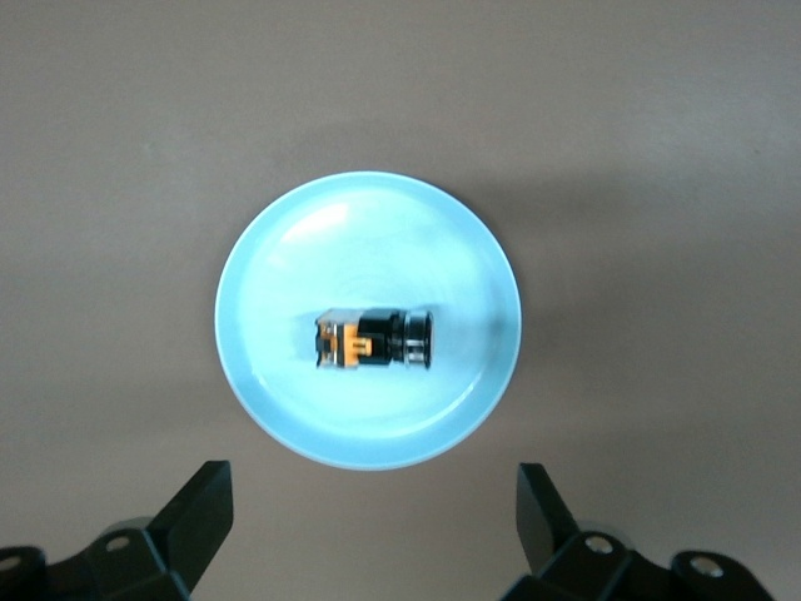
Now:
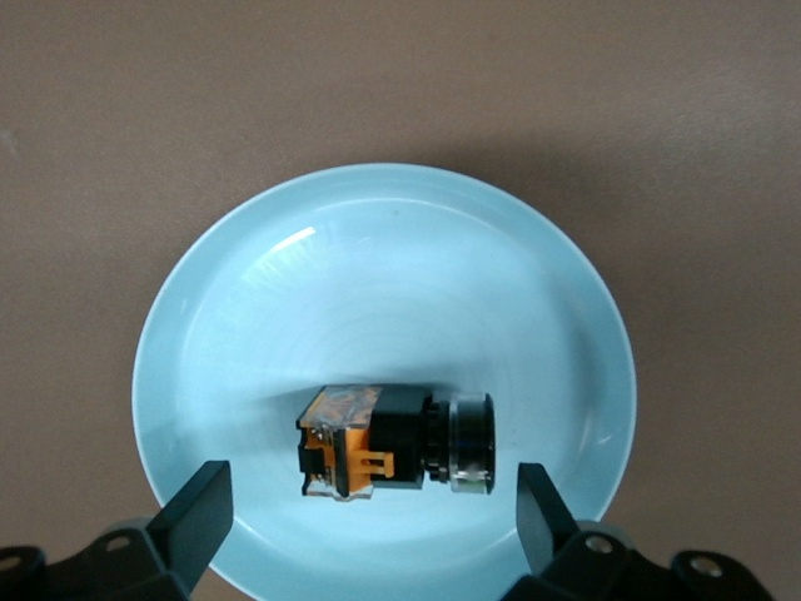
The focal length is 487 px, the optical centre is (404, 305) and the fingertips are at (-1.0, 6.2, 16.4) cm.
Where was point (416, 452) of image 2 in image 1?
[385, 341]
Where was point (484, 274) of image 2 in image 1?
[435, 244]
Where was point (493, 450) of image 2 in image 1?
[429, 343]
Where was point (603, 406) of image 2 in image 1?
[504, 329]
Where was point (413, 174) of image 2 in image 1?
[391, 179]
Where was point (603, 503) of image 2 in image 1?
[502, 386]
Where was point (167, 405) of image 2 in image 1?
[235, 316]
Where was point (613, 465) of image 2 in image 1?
[508, 364]
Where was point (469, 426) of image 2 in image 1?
[416, 328]
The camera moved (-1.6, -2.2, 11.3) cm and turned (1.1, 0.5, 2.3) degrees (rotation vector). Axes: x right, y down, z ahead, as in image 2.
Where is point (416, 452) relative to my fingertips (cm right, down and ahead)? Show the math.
In image 1: (385, 341)
Lens distortion: small
With the camera's turn undone = (385, 341) rotated by (-1.1, -0.5, -2.3) degrees = (382, 351)
Shift in y = 351 - 452 = -101 px
Pixels from centre = 351 - 305 = 46 px
Depth = (focal length * move down - pixels from centre * move ahead) / shift = (487 * (-2.2) - 46 * 11.3) / (-101) = (-1071.4 - 519.8) / (-101) = -1591.2 / (-101) = 15.8 cm
Right of the camera = (x - centre x) * depth / focal length = (416 - 404) * 15.8 / 487 = 0.4 cm
Down from the camera = (y - centre y) * depth / focal length = (452 - 305) * 15.8 / 487 = 4.8 cm
Offset = (right, down, depth) - fingertips = (0.4, 4.8, 15.8) - (-1.0, 6.2, 16.4) = (1.4, -1.4, -0.6) cm
Would closing now pinch that exact spot? maybe
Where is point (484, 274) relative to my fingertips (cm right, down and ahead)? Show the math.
In image 1: (435, 244)
Lens distortion: small
With the camera's turn undone = (435, 244) rotated by (-1.1, -0.5, -2.3) degrees = (428, 252)
Shift in x = 428 - 484 = -56 px
Pixels from centre = 428 - 404 = 24 px
Depth = (focal length * move right - pixels from centre * move ahead) / shift = (487 * (-1.6) - 24 * 11.3) / (-56) = (-779.2 - 271.2) / (-56) = -1050.4 / (-56) = 18.8 cm
Right of the camera = (x - centre x) * depth / focal length = (484 - 404) * 18.8 / 487 = 3.1 cm
Down from the camera = (y - centre y) * depth / focal length = (274 - 305) * 18.8 / 487 = -1.2 cm
Offset = (right, down, depth) - fingertips = (3.1, -1.2, 18.8) - (-1.0, 6.2, 16.4) = (4.1, -7.4, 2.4) cm
Would closing now pinch that exact spot? no
